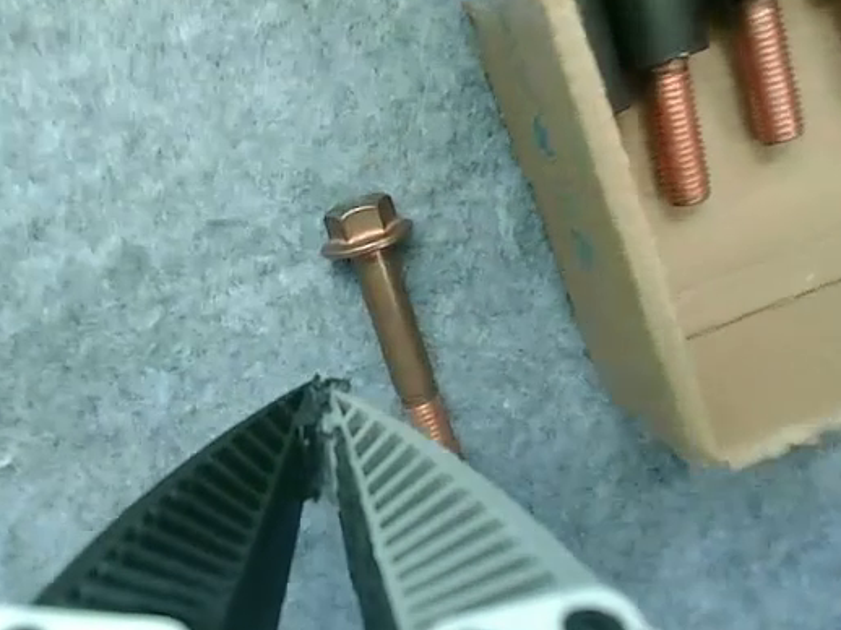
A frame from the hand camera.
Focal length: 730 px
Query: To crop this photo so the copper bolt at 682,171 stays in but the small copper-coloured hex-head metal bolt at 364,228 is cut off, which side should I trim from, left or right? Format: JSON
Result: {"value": "left"}
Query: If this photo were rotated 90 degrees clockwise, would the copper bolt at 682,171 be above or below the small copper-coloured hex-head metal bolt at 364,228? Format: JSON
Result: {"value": "below"}
